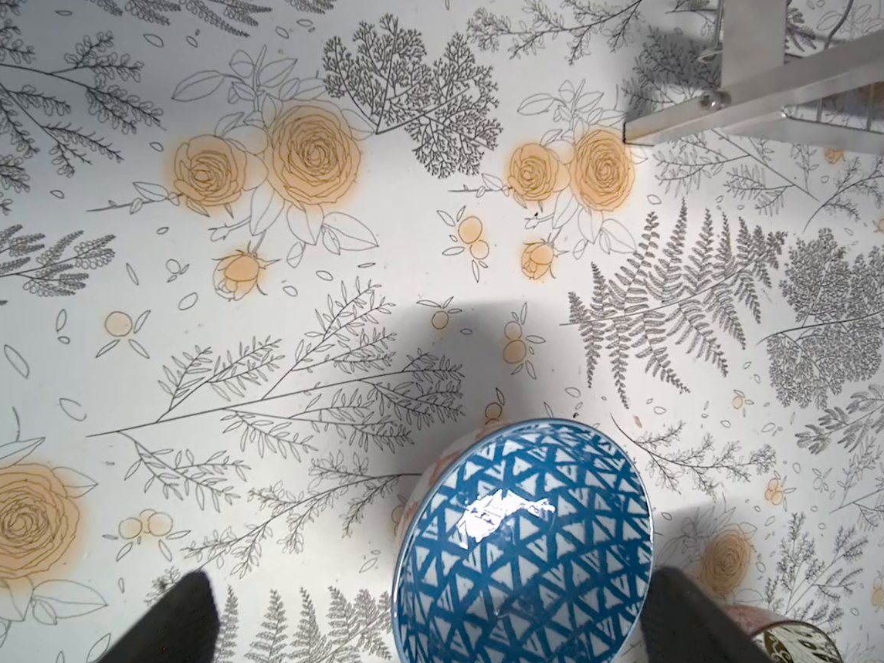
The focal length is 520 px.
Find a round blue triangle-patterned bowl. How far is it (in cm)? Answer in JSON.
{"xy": [527, 543], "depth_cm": 25.5}
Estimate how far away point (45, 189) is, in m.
0.189
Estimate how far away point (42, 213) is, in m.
0.190
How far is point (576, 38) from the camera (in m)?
0.258
